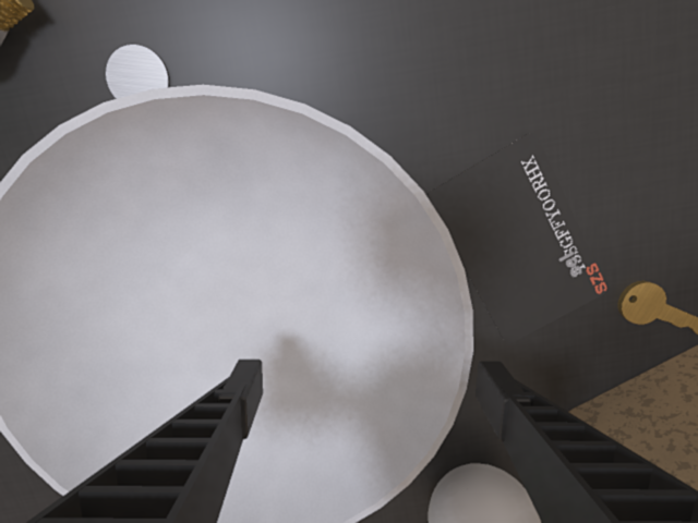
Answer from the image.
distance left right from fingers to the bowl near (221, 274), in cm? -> 6.5 cm left.
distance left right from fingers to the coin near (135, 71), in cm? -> 9.4 cm left.
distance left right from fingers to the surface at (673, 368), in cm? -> 15.1 cm right.
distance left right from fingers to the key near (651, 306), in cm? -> 13.7 cm right.
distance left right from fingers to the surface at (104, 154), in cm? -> 9.5 cm left.
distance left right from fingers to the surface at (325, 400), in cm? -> 1.9 cm left.
